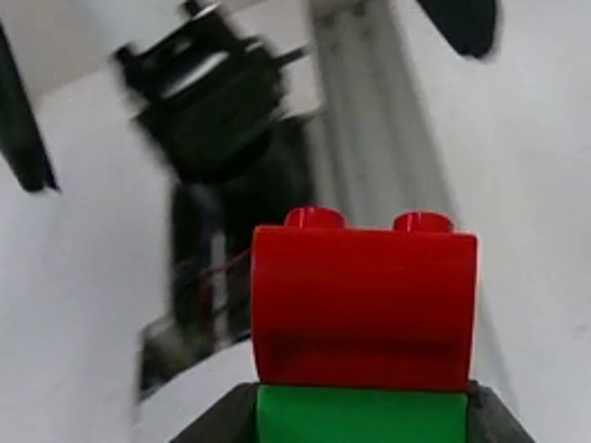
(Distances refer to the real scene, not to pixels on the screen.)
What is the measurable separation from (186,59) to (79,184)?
28.0 cm

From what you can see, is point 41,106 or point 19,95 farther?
point 41,106

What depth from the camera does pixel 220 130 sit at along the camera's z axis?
1.656 feet

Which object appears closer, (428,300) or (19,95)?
(428,300)

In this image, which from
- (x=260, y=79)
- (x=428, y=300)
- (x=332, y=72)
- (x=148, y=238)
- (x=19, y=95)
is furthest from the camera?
(x=332, y=72)

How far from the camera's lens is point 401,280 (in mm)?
122

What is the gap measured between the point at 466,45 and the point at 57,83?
73.7 centimetres

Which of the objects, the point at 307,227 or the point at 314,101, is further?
the point at 314,101

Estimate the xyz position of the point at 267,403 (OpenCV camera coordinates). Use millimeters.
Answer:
(-4, 27, 130)

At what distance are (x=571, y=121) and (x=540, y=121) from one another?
21 mm

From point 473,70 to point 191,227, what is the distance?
0.758ft

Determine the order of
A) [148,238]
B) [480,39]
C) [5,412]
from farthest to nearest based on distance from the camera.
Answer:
1. [148,238]
2. [5,412]
3. [480,39]

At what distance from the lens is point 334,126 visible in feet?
2.164

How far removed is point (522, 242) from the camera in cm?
50.0

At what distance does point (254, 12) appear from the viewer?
0.815 meters

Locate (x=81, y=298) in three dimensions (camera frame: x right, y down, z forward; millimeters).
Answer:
(-149, 55, 637)

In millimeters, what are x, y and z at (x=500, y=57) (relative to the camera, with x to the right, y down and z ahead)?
(148, -118, 632)

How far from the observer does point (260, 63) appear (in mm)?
506

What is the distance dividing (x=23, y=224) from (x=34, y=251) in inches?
1.78

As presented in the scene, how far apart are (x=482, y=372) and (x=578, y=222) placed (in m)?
0.110

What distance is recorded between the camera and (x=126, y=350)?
0.578 m

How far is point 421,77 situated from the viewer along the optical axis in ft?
2.151

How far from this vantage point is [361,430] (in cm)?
12.6
